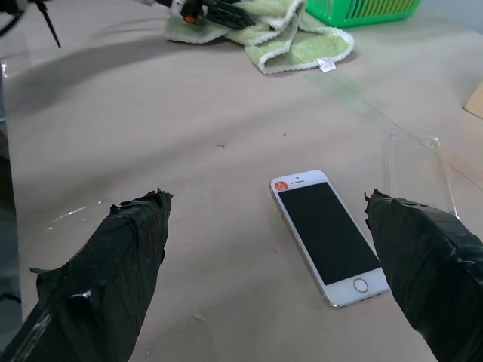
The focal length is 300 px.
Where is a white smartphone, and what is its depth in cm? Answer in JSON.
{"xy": [341, 259], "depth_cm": 21.0}
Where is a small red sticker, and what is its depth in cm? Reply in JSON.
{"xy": [281, 185], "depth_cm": 25.4}
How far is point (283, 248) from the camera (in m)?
0.219
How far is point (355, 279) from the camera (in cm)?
20.0
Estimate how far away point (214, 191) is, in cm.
24.9
